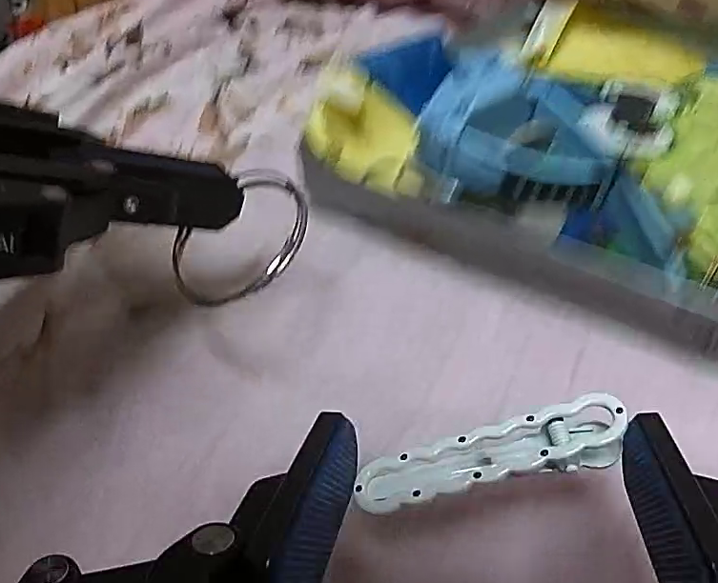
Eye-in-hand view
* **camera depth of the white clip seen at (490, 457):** 110mm
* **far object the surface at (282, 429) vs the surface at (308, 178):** The surface at (308, 178)
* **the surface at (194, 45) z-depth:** 439mm
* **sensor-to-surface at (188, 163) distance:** 174mm
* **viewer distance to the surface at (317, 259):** 235mm
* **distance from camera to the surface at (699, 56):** 311mm
